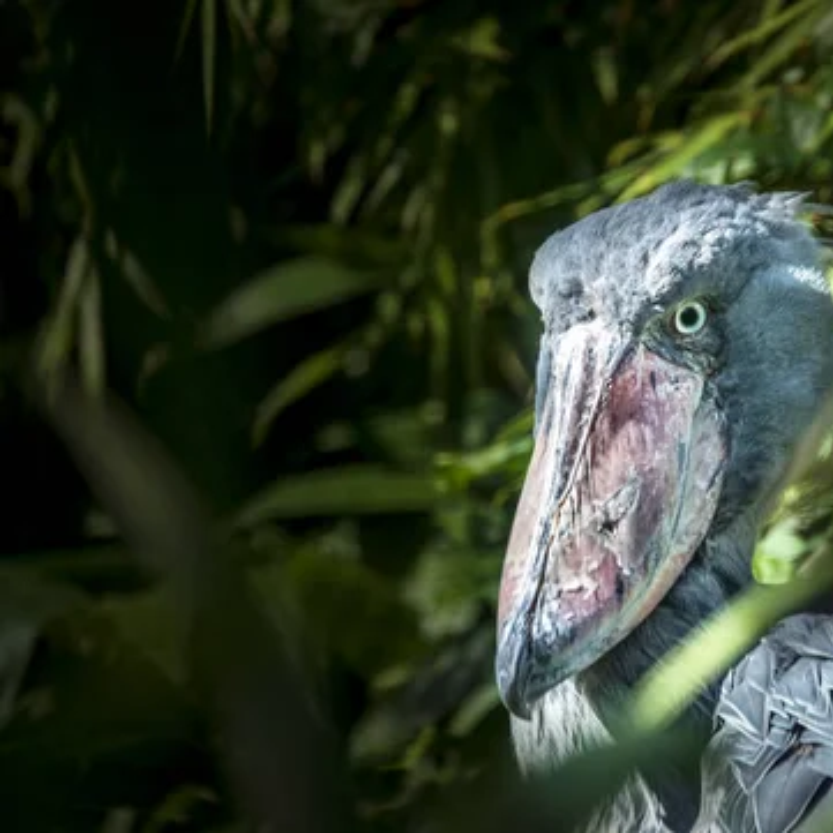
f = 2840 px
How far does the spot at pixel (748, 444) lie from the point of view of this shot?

approximately 1.90 m

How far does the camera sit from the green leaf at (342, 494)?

approximately 1.71 m

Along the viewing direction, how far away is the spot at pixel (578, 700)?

approximately 1.85 m

